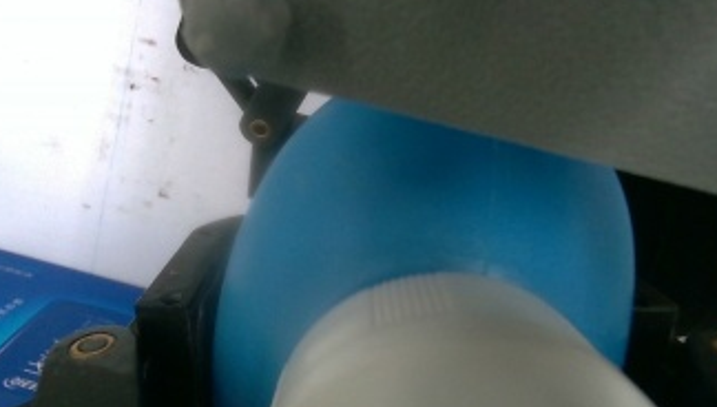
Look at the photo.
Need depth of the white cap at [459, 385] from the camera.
Somewhere near 2.1 inches.

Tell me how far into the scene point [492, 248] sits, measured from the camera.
Looks like 3.0 inches.

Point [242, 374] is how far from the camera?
Roughly 3.3 inches.

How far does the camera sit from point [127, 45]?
That's 12.4 inches.

